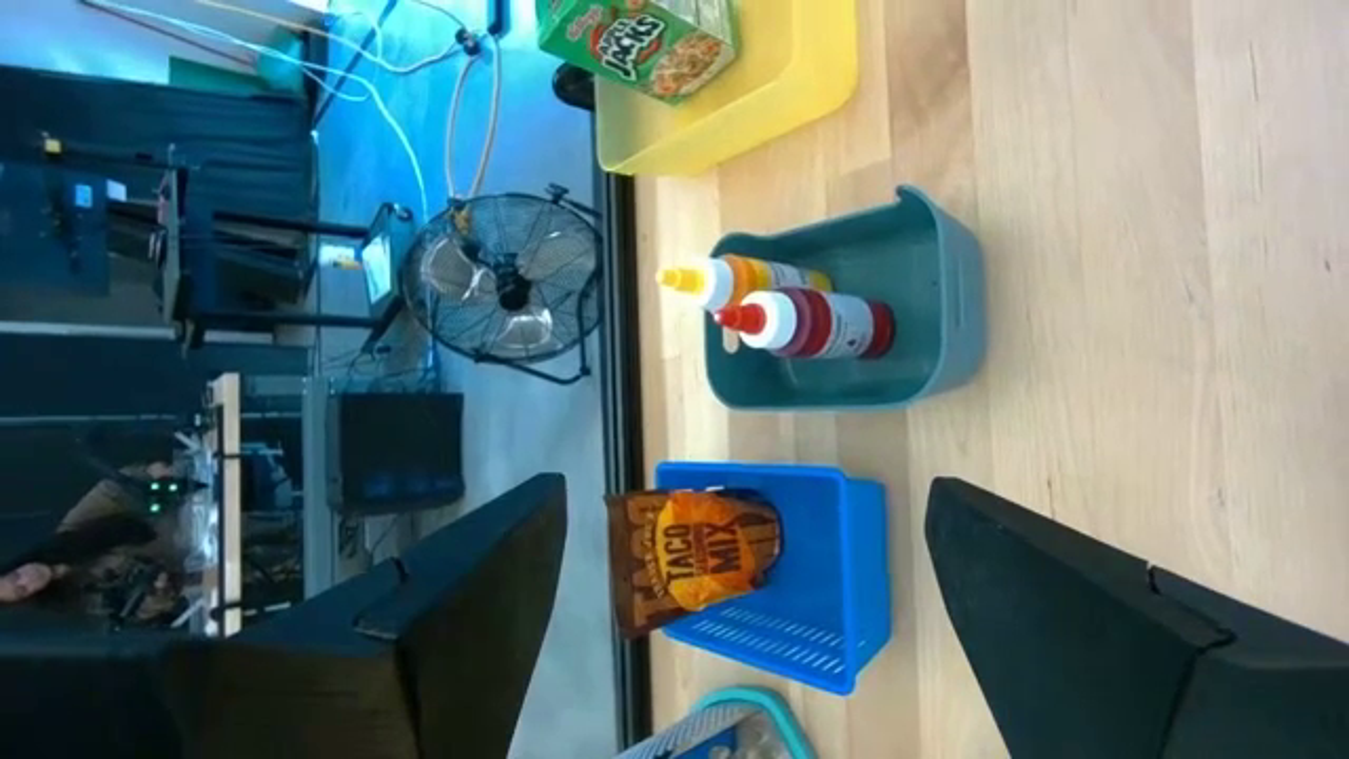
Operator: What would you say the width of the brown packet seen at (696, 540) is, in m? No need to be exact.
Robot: approximately 0.07 meters
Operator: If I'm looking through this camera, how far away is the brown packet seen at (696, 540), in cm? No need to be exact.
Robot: approximately 41 centimeters
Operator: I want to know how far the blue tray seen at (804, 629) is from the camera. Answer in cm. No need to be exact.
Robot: approximately 41 centimeters
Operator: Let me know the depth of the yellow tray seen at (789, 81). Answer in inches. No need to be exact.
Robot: approximately 15 inches
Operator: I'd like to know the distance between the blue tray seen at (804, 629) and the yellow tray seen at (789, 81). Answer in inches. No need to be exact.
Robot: approximately 13 inches
